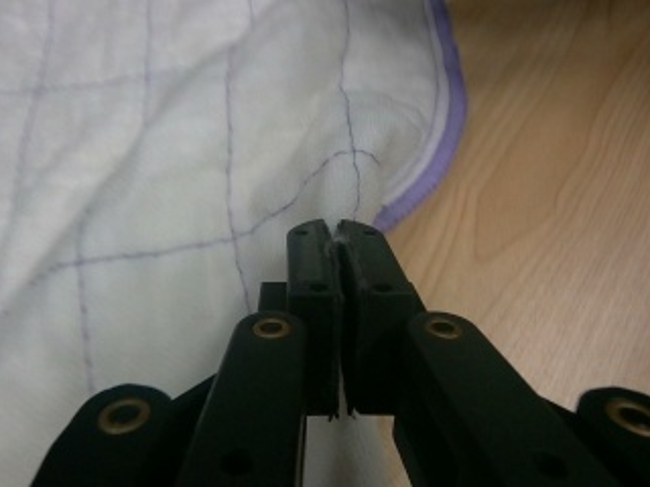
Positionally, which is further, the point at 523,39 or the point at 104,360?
the point at 523,39

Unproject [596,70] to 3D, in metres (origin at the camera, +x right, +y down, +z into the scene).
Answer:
(0.105, -0.068, 0.180)

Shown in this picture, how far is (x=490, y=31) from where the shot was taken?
7.48 inches

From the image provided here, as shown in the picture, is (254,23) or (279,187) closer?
(279,187)

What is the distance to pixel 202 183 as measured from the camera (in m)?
0.135

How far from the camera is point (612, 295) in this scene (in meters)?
0.137

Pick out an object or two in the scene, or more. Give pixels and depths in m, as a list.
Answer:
- cloth [167, 183]: 0.136 m

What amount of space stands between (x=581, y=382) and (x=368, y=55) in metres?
0.132

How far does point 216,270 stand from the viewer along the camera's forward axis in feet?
0.380

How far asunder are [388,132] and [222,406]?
10.4cm

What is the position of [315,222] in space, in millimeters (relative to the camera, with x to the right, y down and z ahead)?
(-2, -5, 105)

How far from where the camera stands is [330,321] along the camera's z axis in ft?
0.257

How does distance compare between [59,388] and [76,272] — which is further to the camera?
[76,272]

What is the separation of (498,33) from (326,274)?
158 mm

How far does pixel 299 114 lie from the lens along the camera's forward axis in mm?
151

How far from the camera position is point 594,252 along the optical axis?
0.471 ft

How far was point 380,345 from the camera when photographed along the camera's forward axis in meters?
0.077

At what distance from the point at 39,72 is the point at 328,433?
18.8 cm
